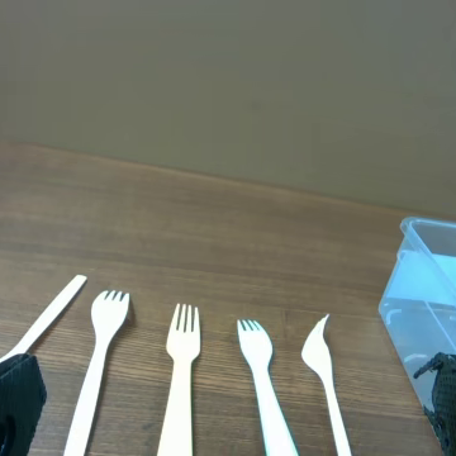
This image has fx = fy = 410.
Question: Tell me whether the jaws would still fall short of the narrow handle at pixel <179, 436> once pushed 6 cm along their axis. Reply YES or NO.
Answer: YES

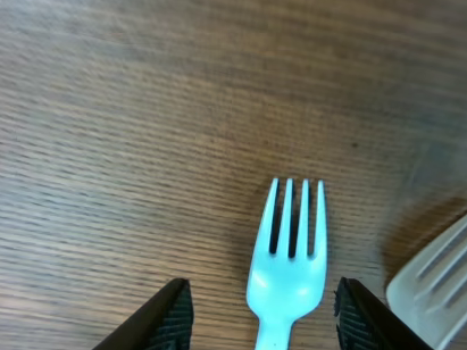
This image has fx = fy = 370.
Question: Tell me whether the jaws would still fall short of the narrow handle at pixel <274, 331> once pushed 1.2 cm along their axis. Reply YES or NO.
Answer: YES

